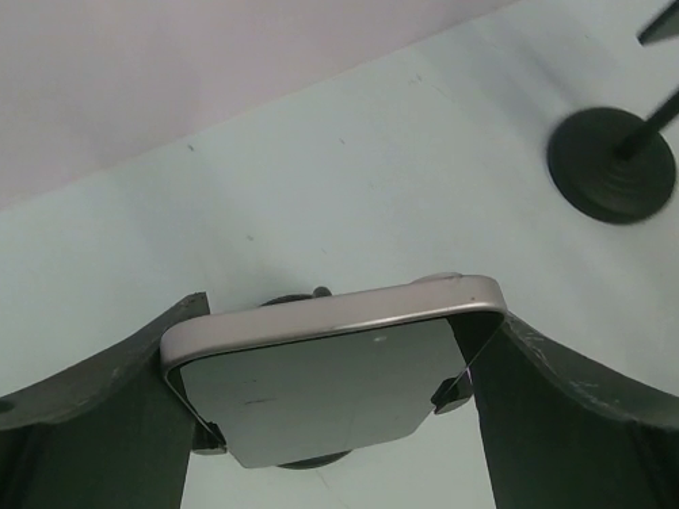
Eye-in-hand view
Which is further off, the spot at (212,488) or the spot at (212,114)?
Answer:
spot at (212,114)
What's the camera's distance to the spot at (567,159)? Answer in millimetres.
Answer:
439
How far does the camera sit from the spot at (632,50)? Answer in millimetres.
Answer:
510
I need to know if the spot at (16,144) is closer than 590 millimetres to the camera. Write 1 for yes and 0 for no.
Answer:
1
